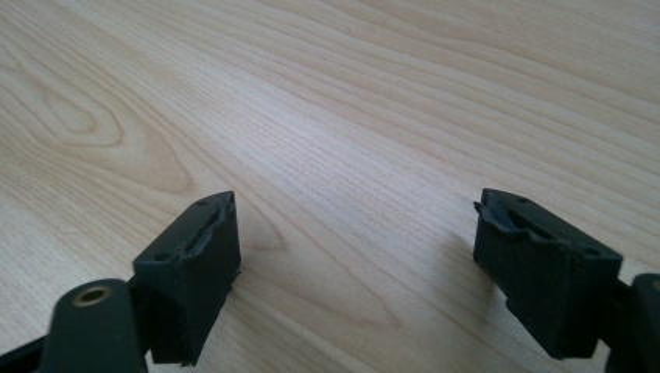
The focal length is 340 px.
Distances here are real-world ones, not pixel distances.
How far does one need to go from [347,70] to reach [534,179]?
0.085 m

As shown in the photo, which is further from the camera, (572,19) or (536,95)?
(572,19)

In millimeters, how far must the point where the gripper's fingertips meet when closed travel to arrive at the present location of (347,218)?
5

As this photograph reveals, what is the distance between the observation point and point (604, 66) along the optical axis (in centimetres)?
14.9

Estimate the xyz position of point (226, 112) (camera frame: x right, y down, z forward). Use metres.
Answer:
(-0.041, -0.030, 0.135)

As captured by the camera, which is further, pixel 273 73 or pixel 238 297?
pixel 273 73

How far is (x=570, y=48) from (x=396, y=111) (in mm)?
92

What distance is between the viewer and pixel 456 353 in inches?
3.65

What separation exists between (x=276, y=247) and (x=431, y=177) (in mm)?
60

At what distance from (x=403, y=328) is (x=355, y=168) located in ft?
0.181

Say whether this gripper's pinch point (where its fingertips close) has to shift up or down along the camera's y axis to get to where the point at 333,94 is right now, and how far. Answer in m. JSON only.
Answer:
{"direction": "up", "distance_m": 0.045}

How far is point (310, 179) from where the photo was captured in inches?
4.72

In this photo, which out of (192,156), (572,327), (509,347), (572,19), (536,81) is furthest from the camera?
(572,19)

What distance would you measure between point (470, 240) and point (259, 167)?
0.076 m

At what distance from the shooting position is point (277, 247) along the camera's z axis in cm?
10.7

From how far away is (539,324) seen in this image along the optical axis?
0.220ft

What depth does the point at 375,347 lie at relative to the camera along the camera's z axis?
0.303 ft

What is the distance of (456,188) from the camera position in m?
0.119

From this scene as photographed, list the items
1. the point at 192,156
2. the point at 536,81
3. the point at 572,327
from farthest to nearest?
the point at 536,81 → the point at 192,156 → the point at 572,327

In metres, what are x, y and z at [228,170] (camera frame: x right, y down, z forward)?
(-0.036, -0.006, 0.121)

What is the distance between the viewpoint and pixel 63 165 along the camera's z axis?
0.121m

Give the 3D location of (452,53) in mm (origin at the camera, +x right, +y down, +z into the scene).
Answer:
(56, -60, 153)

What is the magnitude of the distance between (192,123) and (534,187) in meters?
0.130

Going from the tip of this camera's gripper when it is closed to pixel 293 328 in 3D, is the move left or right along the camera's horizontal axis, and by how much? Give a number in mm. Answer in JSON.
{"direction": "left", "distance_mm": 19}

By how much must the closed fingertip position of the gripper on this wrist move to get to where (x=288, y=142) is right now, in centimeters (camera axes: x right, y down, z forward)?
(-2.4, -2.3, 1.6)

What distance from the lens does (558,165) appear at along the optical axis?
0.124 meters

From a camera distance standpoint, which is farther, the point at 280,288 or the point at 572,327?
the point at 280,288
